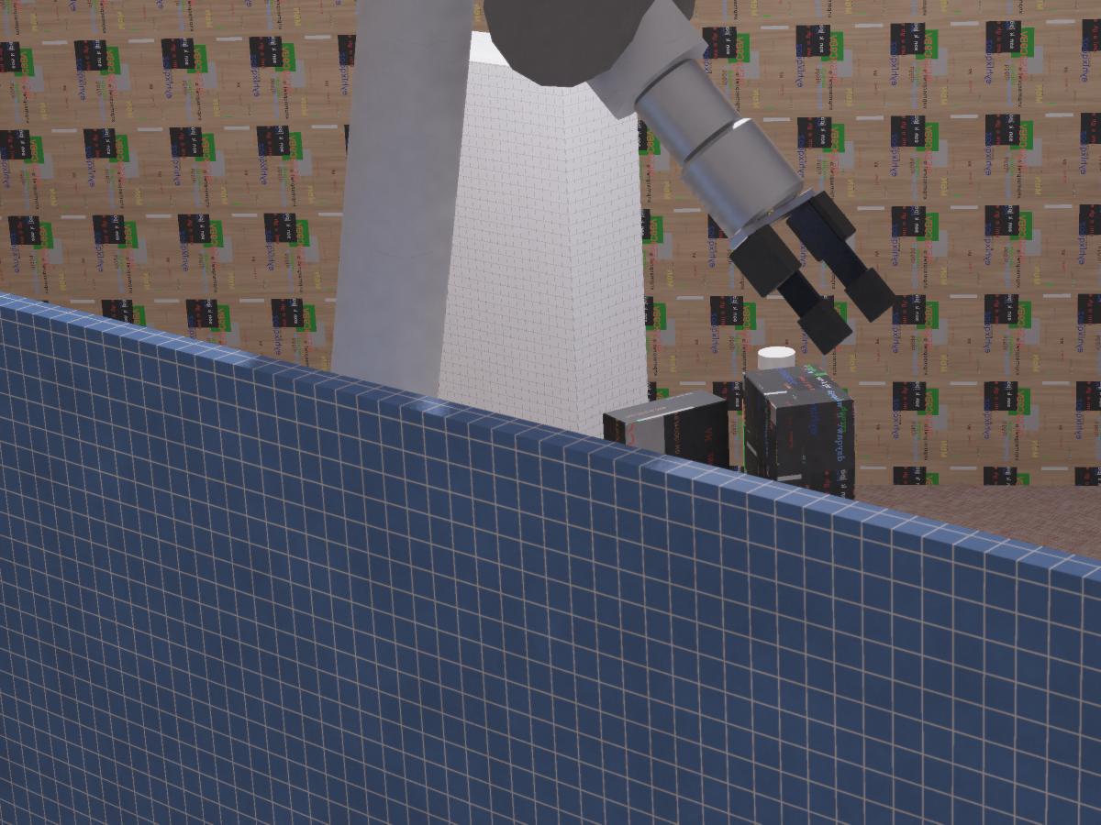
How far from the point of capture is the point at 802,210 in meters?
1.659

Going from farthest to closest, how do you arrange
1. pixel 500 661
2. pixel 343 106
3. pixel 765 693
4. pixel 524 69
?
pixel 343 106 → pixel 524 69 → pixel 500 661 → pixel 765 693

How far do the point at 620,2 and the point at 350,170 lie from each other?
9.75 inches

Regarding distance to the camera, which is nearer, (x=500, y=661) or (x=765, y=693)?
(x=765, y=693)

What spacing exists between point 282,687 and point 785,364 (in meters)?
0.768

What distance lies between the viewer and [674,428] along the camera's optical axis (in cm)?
196.3

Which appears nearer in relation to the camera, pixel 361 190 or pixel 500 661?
pixel 500 661

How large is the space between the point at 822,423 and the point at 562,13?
0.478 metres

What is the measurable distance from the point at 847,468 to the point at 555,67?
491mm

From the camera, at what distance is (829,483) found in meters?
1.984

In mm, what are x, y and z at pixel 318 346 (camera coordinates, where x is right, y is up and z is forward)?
(-404, 114, 4624)

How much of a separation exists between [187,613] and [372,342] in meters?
0.296

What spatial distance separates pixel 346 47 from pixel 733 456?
3.160ft

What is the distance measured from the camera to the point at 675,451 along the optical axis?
6.459 ft

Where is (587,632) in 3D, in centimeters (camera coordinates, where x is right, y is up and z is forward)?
(1.8, -10.9, 131.8)

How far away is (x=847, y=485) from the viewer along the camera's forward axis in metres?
1.987

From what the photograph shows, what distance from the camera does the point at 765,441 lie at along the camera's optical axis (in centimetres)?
199.7

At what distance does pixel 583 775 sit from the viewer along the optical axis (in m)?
1.349

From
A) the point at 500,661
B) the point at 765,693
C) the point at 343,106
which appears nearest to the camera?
the point at 765,693

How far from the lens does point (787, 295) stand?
5.302 feet

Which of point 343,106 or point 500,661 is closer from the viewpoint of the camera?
point 500,661

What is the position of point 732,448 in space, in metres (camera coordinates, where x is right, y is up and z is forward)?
(0.314, -0.063, 4.576)

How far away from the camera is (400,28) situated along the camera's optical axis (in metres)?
1.685
